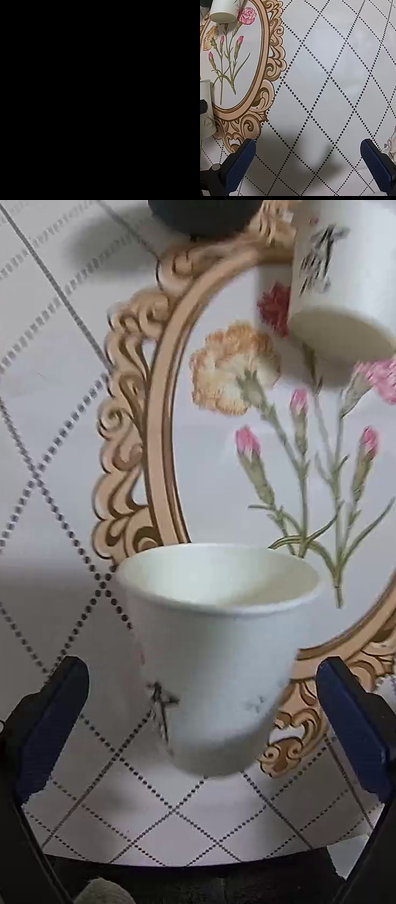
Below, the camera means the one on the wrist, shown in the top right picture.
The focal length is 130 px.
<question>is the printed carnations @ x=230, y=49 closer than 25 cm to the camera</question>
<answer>yep</answer>
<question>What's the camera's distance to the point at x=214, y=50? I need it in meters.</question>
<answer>around 0.192 m</answer>
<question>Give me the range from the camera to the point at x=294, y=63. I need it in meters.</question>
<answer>around 0.185 m</answer>
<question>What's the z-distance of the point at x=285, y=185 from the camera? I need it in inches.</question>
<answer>around 7.7 in</answer>
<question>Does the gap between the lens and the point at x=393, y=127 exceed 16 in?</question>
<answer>nope</answer>
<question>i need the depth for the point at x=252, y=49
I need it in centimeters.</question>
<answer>around 18.8 cm</answer>
